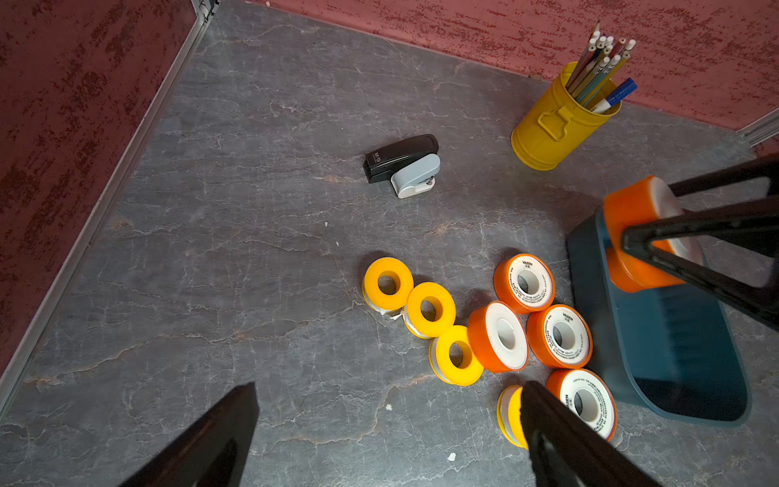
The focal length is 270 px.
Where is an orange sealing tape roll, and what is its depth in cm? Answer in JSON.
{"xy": [523, 279], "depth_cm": 37.9}
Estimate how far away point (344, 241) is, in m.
0.346
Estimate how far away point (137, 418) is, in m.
0.248
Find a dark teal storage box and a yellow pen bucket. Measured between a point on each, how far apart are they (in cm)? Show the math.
Dark teal storage box: at (666, 362), depth ≈ 36.9 cm
Yellow pen bucket: at (558, 124), depth ≈ 38.2 cm
Offset across the image ≈ 33.7 cm
Depth offset = 38.2 − 36.9 = 1.3 cm
Distance = √(offset across the image² + depth offset²) = √(33.7² + 1.3²) = 33.7 cm
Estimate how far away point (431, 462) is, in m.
0.278
